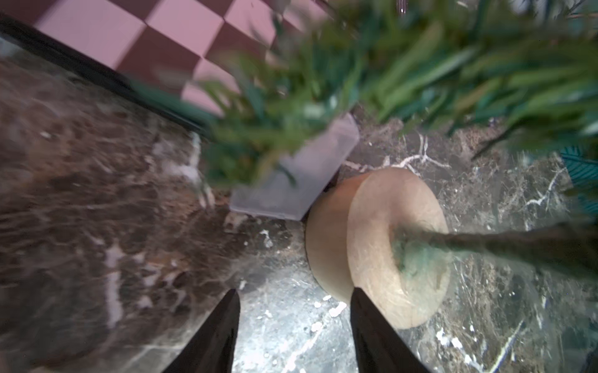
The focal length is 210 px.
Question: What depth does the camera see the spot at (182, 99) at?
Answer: around 11.6 cm

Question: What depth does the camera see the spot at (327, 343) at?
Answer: around 15.3 cm

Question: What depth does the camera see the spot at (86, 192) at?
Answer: around 11.5 cm

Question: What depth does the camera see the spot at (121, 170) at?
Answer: around 12.3 cm

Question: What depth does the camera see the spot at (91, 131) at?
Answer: around 12.1 cm

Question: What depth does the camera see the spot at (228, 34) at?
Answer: around 13.5 cm

